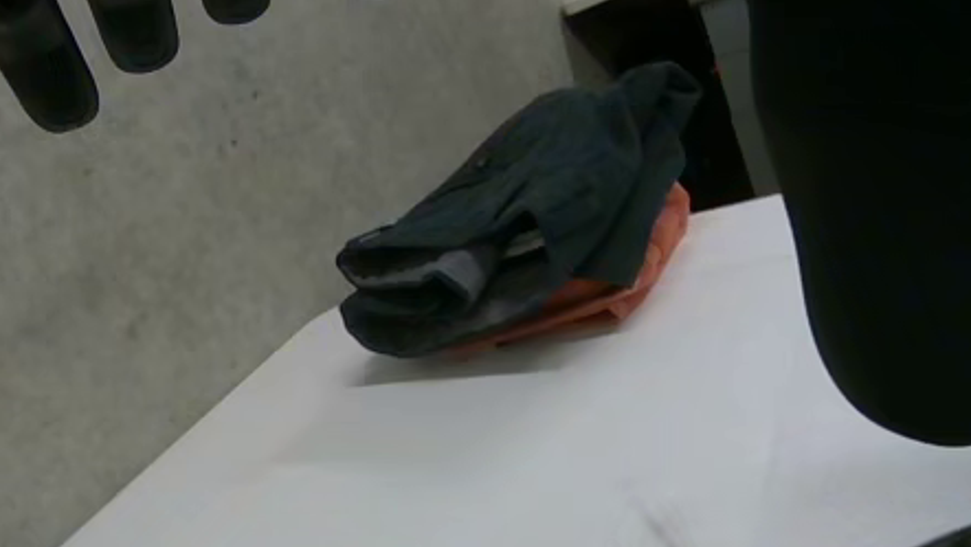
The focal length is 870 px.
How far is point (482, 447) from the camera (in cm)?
52.7
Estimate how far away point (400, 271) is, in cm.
61.6
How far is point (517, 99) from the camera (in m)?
1.477
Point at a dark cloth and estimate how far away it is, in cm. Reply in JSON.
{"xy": [556, 201], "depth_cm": 53.8}
